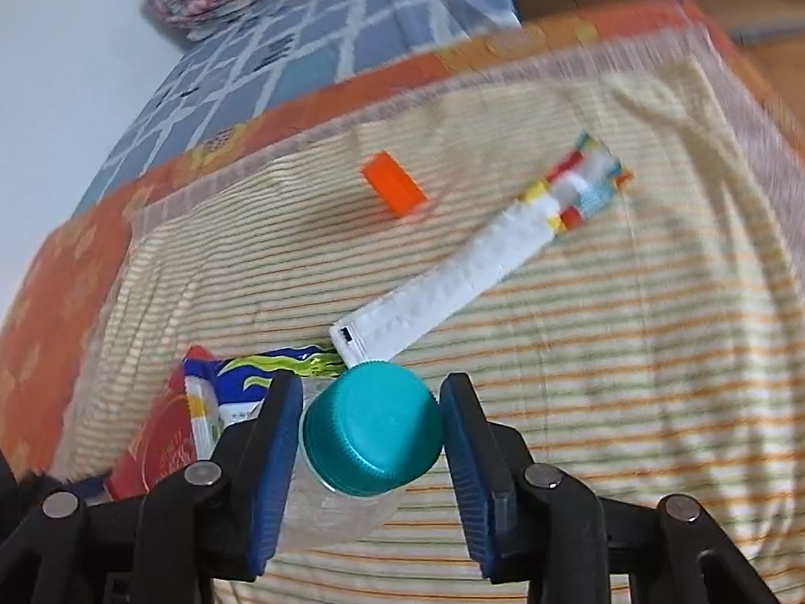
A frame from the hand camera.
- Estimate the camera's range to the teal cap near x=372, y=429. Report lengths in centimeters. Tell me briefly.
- Looking through the camera, the teal cap near x=372, y=429 is about 10.5 cm away.
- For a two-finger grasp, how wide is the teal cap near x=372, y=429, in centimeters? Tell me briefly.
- Measured across, the teal cap near x=372, y=429 comes to 3.4 cm.
